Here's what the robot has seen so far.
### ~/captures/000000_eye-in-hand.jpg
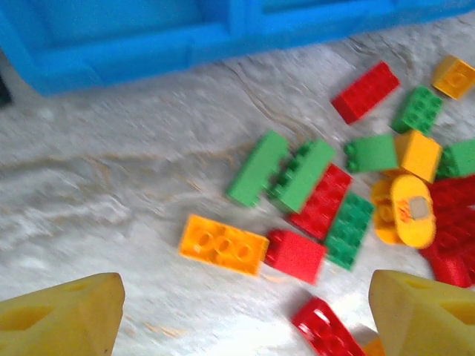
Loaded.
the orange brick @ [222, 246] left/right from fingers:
left 0.017 metres
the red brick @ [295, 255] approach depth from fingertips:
0.111 metres
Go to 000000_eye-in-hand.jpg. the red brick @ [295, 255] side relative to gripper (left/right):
right
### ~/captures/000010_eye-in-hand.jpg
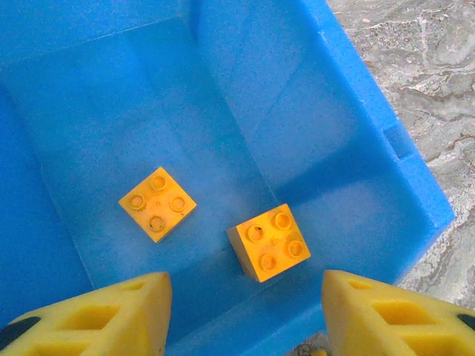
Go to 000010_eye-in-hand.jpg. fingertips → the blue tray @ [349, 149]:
0.066 metres
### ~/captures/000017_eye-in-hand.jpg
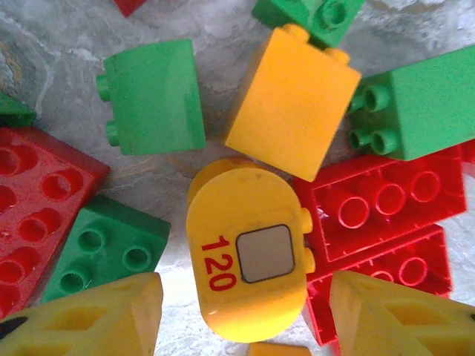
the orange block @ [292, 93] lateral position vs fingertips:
right 0.014 metres
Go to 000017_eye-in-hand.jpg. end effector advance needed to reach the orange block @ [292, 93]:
0.023 metres
